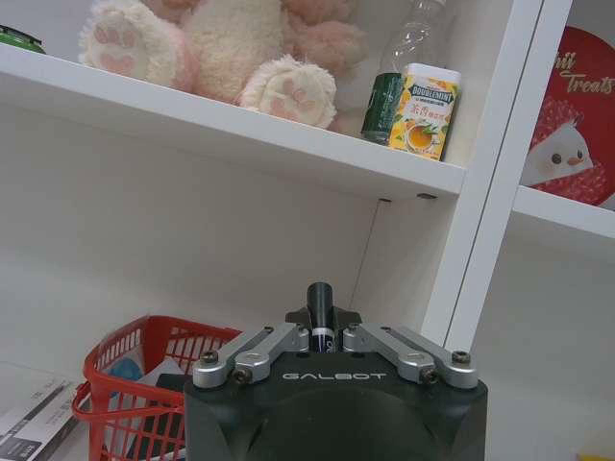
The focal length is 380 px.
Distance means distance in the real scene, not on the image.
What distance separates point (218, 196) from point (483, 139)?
1.081 ft

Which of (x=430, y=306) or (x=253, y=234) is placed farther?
(x=253, y=234)

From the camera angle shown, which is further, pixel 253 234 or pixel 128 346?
pixel 253 234

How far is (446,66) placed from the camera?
1.133 feet

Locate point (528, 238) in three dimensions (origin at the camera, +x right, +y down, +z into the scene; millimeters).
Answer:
(255, 6, 422)

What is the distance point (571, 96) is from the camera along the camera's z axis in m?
0.414

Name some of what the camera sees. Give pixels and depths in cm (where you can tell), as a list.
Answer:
- shelf (230, 129): 24.6 cm
- marker (319, 309)
- plush bear (230, 48): 34.1 cm

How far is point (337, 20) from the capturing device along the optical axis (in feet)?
1.383

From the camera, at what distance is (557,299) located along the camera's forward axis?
50.9 cm

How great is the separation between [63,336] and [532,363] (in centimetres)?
63.5

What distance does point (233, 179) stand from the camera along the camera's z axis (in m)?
0.485

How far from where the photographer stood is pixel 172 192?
48.4 cm

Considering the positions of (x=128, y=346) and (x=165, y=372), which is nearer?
(x=128, y=346)

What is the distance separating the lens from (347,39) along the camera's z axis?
1.215 feet

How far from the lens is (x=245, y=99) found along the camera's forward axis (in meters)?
0.292

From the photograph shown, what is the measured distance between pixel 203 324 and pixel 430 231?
324 mm

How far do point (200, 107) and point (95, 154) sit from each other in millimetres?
308

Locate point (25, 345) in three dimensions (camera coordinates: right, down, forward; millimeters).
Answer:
(-366, 148, 489)
